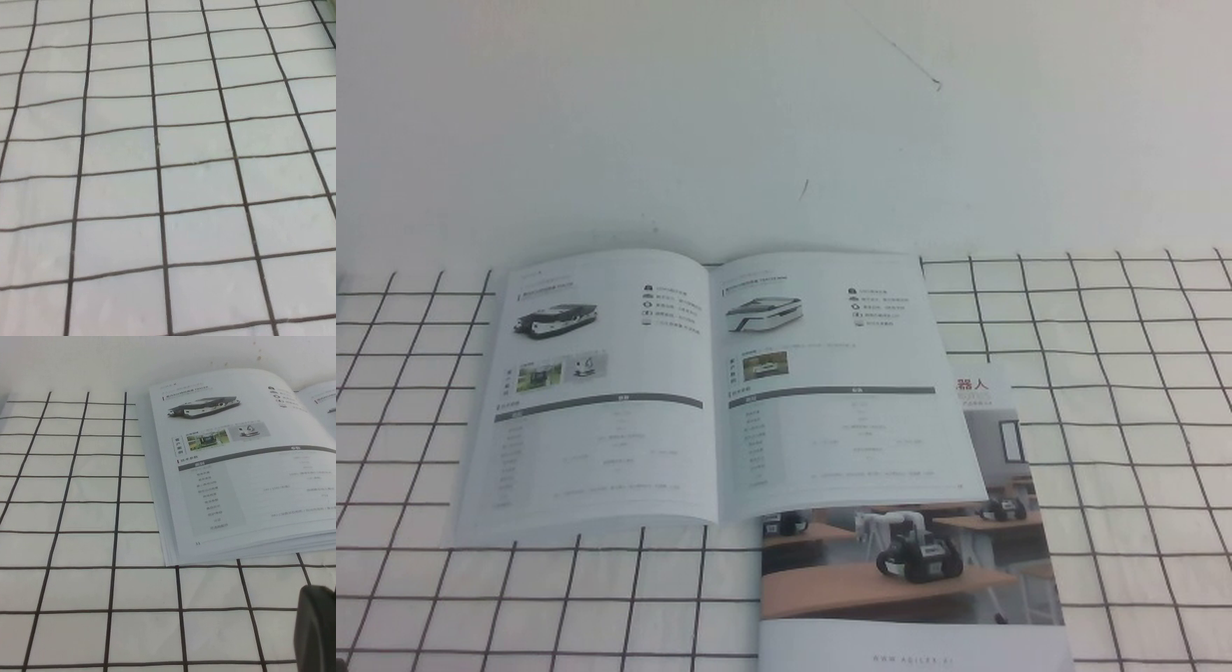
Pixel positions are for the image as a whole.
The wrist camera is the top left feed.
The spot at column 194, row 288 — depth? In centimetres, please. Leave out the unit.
29.4
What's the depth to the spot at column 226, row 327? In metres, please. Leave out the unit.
0.277
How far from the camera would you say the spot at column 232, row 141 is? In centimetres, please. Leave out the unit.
37.8
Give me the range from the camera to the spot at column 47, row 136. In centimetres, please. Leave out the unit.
39.5
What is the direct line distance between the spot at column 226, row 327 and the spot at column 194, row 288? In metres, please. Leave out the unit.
0.027
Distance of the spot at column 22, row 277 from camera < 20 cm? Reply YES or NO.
NO
